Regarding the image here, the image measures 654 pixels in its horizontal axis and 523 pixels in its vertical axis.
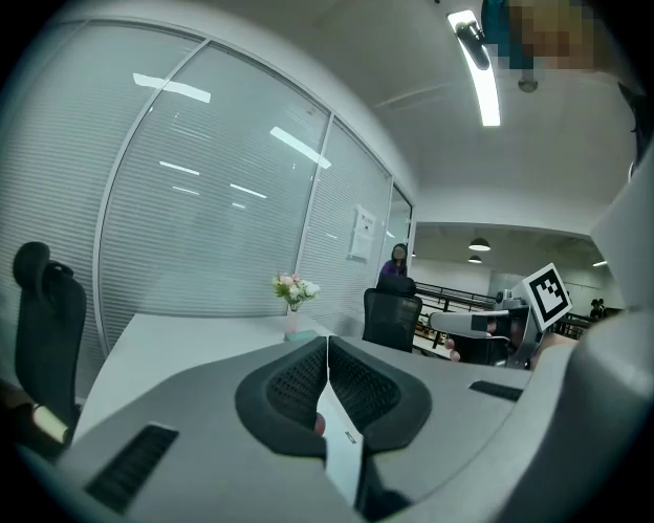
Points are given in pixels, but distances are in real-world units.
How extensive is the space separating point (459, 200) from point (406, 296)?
2.24m

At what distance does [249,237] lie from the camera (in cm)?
85.9

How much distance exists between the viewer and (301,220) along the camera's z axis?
1.08 meters

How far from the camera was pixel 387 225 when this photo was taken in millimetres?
1908

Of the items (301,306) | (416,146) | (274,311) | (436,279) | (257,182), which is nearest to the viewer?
(257,182)

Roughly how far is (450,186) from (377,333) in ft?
9.42

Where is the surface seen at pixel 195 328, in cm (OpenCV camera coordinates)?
(-62.1, 31.9, 59.5)

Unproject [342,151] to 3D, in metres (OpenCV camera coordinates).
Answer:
(0.136, -0.984, 1.252)

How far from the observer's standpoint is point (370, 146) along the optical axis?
1.48m

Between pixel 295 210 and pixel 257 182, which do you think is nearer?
pixel 257 182

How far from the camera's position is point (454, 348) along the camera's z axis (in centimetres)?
17.2

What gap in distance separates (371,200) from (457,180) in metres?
2.12

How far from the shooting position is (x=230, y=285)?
2.665 feet

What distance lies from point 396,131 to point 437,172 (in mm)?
1200

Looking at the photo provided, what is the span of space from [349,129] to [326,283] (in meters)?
1.46

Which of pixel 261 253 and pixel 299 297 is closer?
pixel 299 297

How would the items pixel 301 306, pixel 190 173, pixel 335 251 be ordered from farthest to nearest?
1. pixel 335 251
2. pixel 301 306
3. pixel 190 173

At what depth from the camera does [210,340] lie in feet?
1.83

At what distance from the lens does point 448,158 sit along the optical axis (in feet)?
7.62

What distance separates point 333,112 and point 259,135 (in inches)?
31.26

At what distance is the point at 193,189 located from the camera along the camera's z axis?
61.4cm

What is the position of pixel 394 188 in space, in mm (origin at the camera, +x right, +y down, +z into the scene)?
(973, -1058, 2075)

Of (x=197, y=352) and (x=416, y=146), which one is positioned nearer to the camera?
(x=197, y=352)
